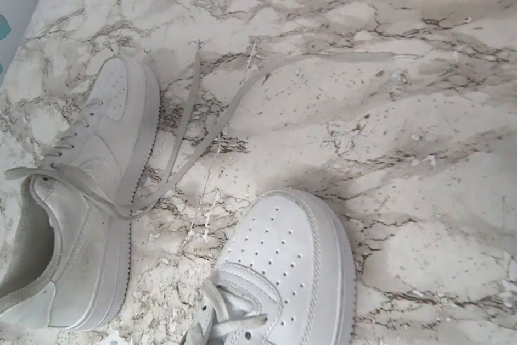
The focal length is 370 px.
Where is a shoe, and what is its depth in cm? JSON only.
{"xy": [63, 285], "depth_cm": 31.2}
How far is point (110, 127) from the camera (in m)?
0.370
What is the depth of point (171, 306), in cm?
33.9
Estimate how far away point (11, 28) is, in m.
0.723
